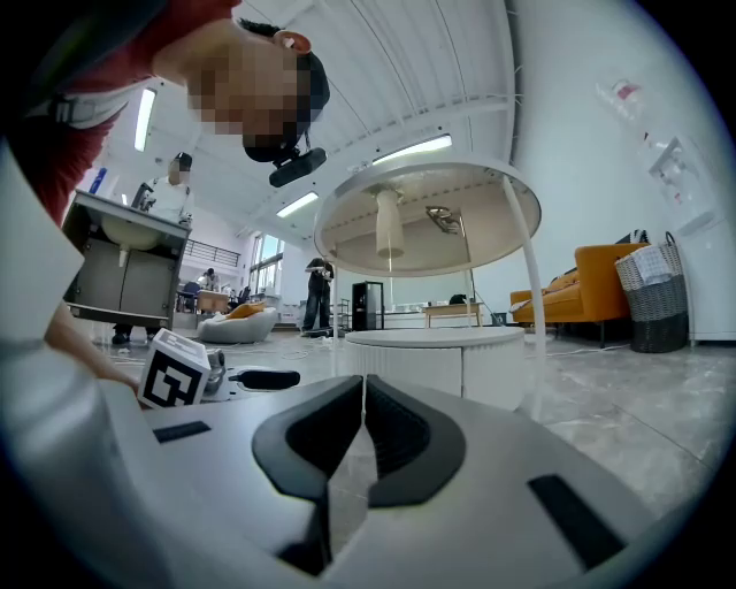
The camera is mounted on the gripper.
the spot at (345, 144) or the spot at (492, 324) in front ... The spot at (345, 144).
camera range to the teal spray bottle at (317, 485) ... Not in the image.
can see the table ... Yes.
